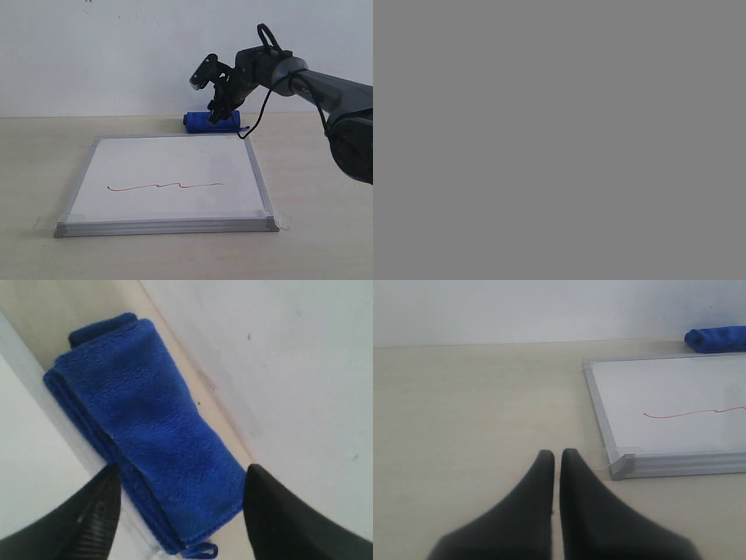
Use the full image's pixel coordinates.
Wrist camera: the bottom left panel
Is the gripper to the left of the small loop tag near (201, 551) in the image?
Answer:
yes
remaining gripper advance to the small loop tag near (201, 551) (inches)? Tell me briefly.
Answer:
2.4 in along the approach axis.
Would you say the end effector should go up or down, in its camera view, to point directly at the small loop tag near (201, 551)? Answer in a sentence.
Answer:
Camera frame says down.
